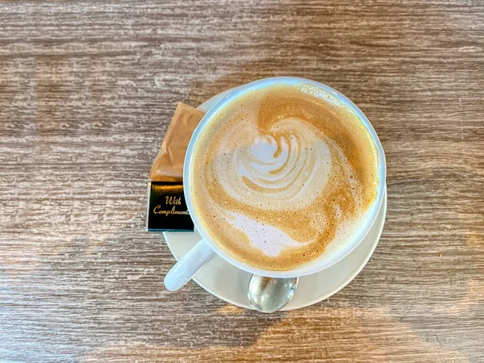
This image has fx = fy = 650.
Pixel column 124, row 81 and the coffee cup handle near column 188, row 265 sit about 14 centimeters from each other.
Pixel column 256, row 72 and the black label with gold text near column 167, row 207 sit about 11 centimeters from each other.
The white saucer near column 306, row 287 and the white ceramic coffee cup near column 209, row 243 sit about 8 centimeters from each other.
